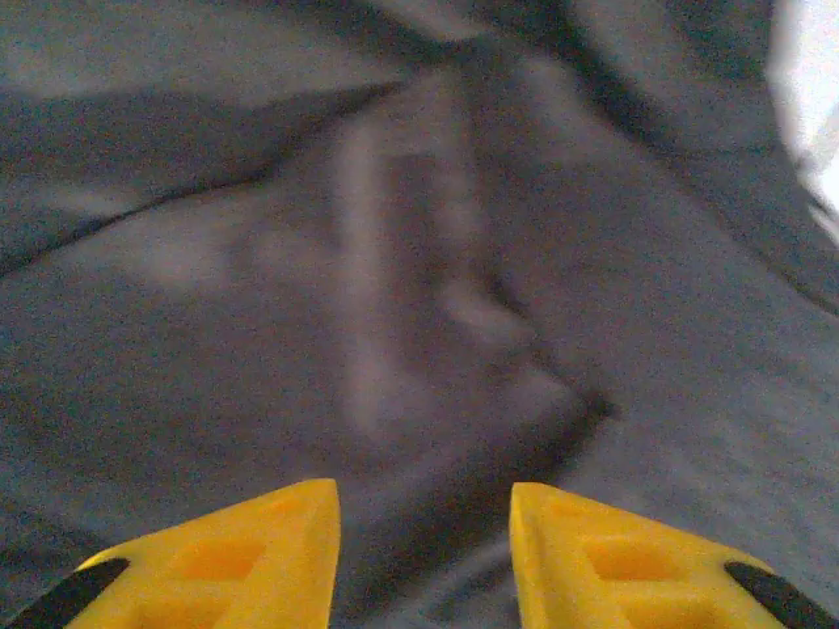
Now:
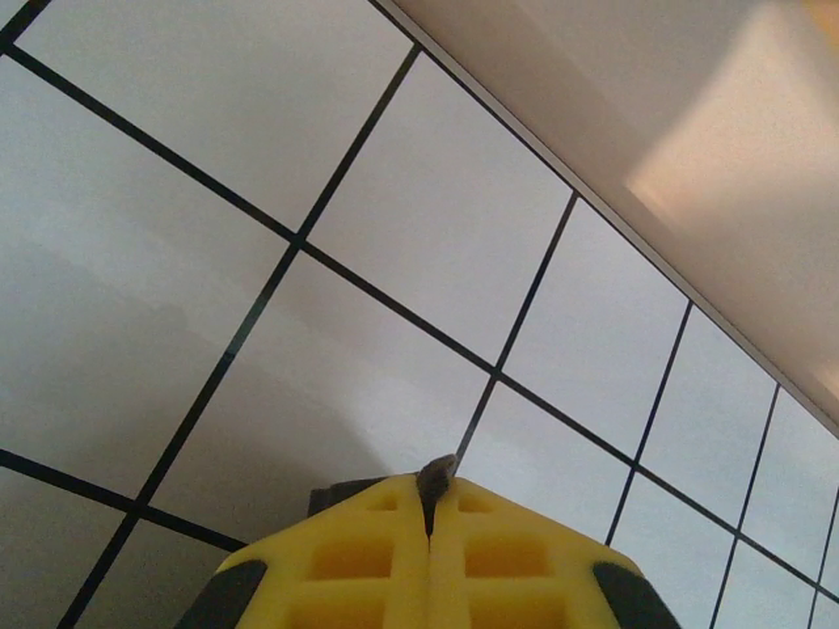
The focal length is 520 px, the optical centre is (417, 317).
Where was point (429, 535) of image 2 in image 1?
on the gripper
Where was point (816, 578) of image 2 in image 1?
out of view
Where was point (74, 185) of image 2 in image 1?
out of view
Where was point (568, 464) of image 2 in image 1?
out of view
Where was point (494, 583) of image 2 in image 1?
on the gripper
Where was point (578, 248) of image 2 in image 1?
out of view
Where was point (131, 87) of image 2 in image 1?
out of view
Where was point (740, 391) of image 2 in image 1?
out of view
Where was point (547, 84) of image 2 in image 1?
out of view
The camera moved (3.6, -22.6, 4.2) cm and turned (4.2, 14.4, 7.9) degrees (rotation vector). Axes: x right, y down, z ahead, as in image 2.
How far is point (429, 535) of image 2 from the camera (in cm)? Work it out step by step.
Match in image 1: it moves with the camera, so can't triangulate
Estimated depth ~ 7.1 cm
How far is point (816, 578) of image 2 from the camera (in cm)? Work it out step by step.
Match in image 1: out of view, so can't triangulate
Estimated depth ~ 33.7 cm
